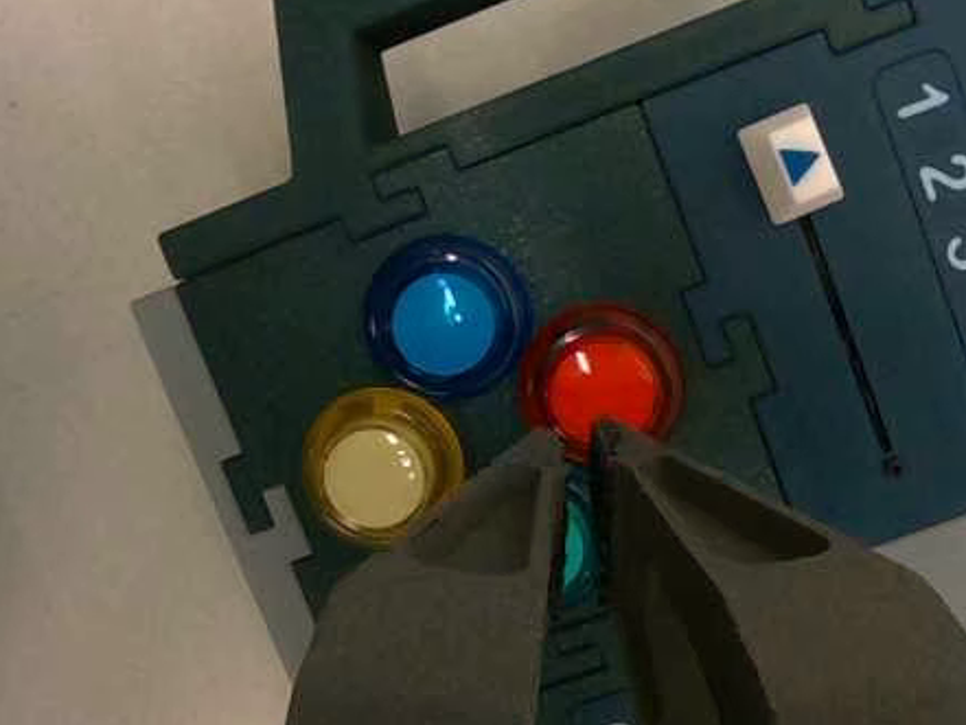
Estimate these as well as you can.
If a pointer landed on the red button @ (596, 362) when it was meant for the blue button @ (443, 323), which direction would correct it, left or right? left
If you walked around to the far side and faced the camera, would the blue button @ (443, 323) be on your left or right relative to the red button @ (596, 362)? right
